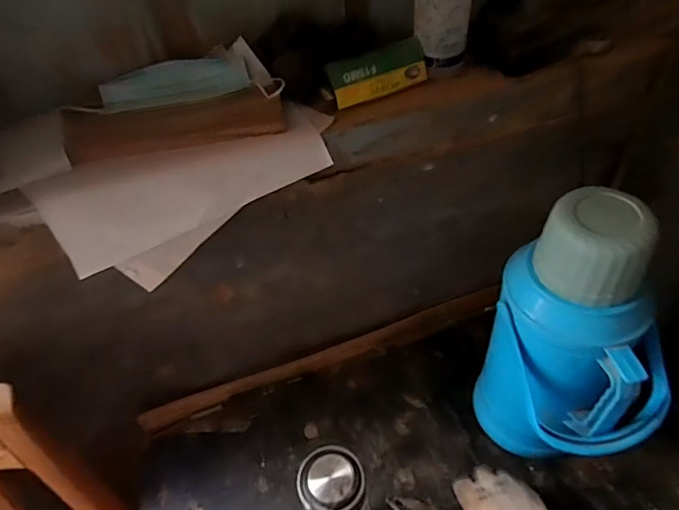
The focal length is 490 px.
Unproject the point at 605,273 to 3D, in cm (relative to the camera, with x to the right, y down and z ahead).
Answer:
(24.1, 1.6, 44.2)

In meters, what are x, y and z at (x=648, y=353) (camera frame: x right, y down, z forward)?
(0.346, 0.110, 0.546)

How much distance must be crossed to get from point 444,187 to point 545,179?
5.85 inches

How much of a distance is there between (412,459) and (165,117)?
1.823 feet

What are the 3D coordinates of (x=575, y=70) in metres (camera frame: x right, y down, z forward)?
(0.279, -0.218, 0.575)

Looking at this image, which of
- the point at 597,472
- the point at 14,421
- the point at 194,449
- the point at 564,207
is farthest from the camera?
the point at 194,449

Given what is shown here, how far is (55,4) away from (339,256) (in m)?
0.431

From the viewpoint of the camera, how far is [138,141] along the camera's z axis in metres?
0.535

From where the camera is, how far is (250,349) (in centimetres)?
76.8

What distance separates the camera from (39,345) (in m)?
0.574

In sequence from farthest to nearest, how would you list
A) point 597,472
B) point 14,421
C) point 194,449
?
point 194,449 → point 597,472 → point 14,421

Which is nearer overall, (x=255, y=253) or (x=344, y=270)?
(x=255, y=253)

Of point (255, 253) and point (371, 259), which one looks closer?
point (255, 253)

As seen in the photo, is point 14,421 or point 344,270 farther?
point 344,270

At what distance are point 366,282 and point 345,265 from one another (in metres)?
0.062

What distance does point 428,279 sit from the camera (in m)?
0.758

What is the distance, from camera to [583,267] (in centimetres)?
45.0

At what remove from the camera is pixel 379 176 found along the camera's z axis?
59.6 cm

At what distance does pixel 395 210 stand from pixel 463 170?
10.1 centimetres

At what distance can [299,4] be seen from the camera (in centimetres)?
59.3

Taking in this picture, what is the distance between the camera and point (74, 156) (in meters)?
0.514

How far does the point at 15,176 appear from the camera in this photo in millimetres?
489

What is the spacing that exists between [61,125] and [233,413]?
46.5cm
